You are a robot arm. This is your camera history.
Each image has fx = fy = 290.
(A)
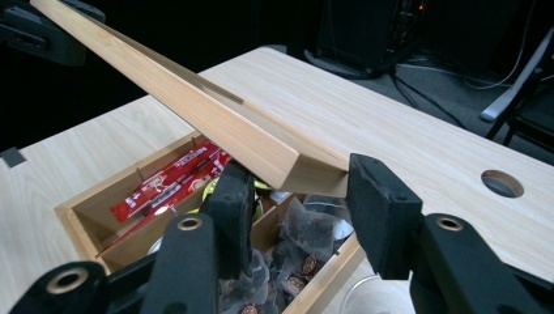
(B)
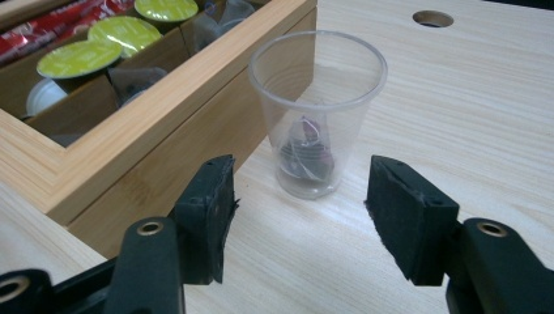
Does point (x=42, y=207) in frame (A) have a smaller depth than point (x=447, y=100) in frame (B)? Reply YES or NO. NO
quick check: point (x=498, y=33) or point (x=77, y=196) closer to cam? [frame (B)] point (x=77, y=196)
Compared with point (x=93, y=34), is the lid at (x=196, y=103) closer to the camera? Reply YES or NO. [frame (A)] YES
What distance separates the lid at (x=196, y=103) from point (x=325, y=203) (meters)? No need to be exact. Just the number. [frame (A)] 0.20
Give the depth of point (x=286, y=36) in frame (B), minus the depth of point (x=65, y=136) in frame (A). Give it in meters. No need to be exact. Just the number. -0.29
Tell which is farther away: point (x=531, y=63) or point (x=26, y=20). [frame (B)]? point (x=531, y=63)
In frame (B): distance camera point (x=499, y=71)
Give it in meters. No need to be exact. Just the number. 0.29
